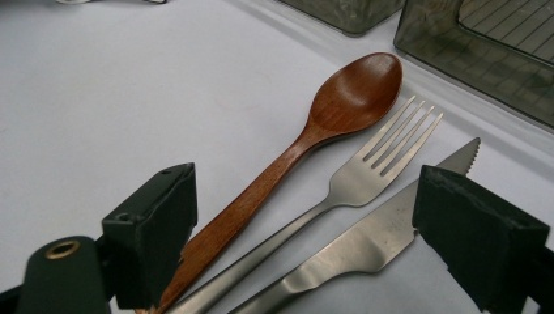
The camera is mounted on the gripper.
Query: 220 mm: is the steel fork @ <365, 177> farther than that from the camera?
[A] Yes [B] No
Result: B
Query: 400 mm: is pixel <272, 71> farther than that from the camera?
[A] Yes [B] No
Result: B
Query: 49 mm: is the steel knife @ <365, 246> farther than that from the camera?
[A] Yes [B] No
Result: A
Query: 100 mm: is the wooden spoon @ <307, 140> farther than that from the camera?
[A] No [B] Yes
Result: B
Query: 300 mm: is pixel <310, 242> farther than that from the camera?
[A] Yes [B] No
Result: B
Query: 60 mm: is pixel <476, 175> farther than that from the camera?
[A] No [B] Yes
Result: B
